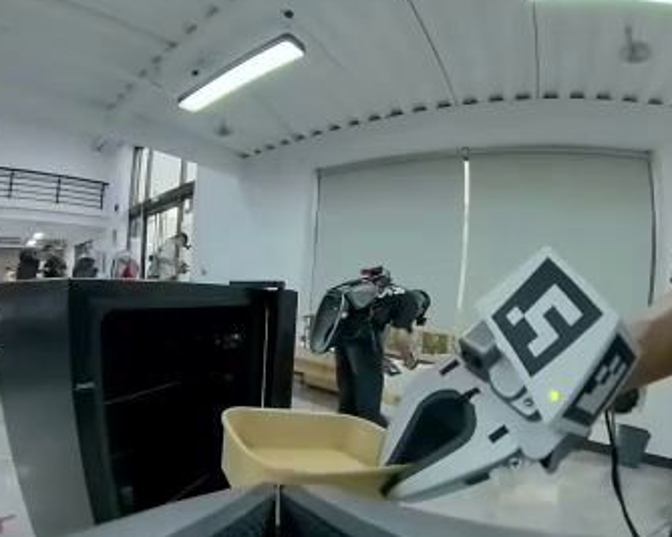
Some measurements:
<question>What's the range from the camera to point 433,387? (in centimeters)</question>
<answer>22.5 centimeters</answer>
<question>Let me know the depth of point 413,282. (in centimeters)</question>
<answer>320.2 centimeters</answer>
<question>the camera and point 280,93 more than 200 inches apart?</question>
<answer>No</answer>
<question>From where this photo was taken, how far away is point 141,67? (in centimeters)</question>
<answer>211.2 centimeters</answer>
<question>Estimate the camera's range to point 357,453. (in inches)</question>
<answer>10.0 inches</answer>
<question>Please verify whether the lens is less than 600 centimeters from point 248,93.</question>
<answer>Yes</answer>
